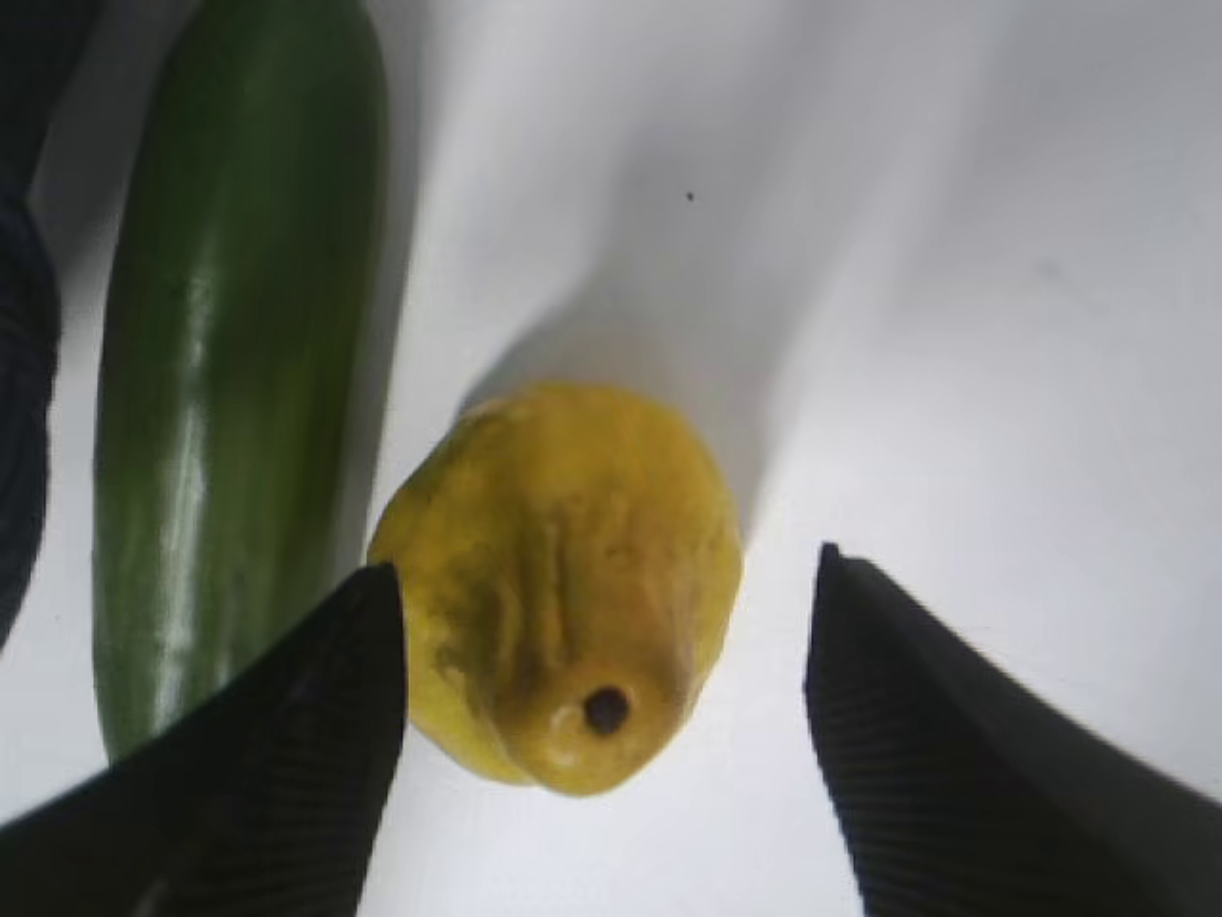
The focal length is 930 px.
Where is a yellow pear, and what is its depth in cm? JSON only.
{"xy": [562, 545], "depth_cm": 15.0}
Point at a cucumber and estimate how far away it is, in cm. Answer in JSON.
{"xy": [249, 253], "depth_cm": 16.9}
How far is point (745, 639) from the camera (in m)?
0.214
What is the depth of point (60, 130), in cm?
20.3
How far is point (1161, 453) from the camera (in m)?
0.191
